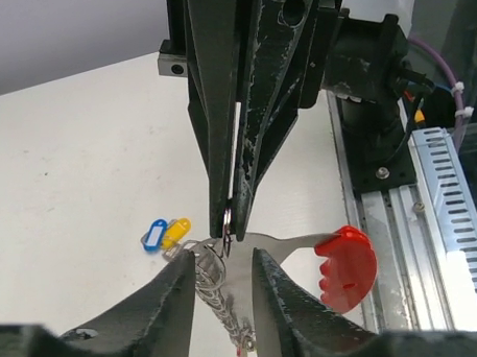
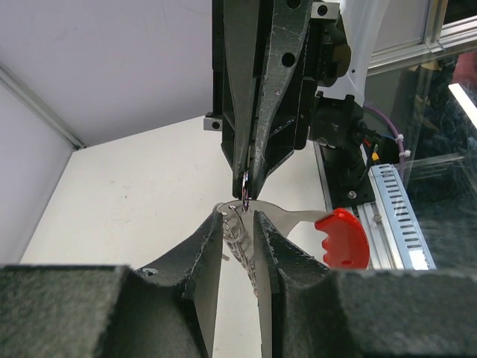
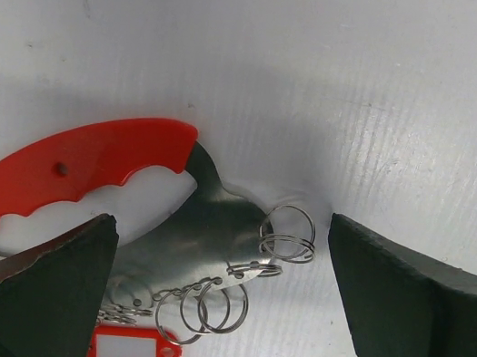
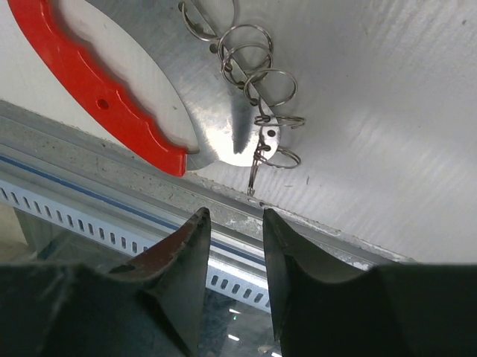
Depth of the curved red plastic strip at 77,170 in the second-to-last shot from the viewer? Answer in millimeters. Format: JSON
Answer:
{"answer_mm": 149}
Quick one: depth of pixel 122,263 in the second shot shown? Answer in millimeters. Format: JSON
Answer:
{"answer_mm": 573}
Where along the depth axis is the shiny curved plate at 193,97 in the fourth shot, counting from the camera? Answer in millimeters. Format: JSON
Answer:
{"answer_mm": 151}
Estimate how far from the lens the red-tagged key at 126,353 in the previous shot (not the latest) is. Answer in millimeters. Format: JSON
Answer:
{"answer_mm": 175}
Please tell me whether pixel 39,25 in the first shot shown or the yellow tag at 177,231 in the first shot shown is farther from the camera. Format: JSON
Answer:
{"answer": "pixel 39,25 in the first shot shown"}
